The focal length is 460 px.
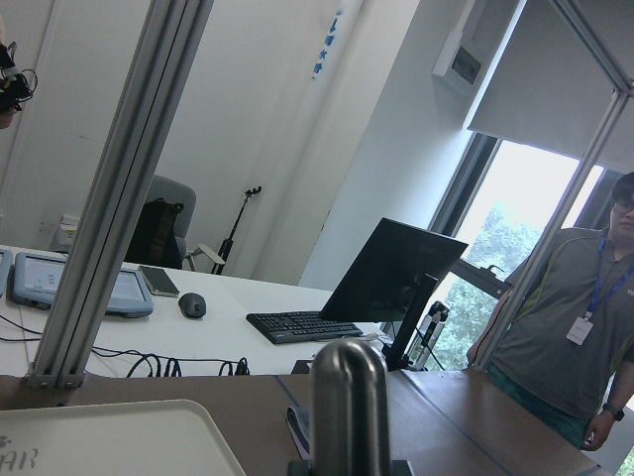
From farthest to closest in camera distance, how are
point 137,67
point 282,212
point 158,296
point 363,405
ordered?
point 282,212 → point 158,296 → point 137,67 → point 363,405

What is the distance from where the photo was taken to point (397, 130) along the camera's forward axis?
2.561m

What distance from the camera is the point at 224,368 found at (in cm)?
105.6

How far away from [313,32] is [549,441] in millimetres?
2479

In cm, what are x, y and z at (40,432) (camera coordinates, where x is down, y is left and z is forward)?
(23.4, 33.8, 55.8)

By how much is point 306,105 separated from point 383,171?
571mm

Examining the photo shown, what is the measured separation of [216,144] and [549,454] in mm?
2284

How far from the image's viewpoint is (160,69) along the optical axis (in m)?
0.555

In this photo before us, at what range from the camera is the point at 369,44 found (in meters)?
2.463

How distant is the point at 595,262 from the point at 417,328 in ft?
2.859

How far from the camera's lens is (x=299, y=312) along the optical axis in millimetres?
1543

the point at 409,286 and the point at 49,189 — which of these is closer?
the point at 409,286

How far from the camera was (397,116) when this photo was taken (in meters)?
2.515

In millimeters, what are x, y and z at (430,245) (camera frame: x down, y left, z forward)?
(14, -327, 1334)

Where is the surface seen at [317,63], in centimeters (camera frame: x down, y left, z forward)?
(-99.0, 0.0, 258.3)

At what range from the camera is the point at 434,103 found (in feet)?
8.670

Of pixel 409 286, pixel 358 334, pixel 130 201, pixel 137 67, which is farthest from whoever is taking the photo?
pixel 358 334

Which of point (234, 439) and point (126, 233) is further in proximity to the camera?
point (234, 439)

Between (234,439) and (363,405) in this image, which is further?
(234,439)

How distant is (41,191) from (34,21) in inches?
31.14

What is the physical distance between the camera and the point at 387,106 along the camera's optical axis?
244.3 centimetres

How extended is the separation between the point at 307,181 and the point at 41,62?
1.411 m

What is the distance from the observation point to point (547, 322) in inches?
72.15
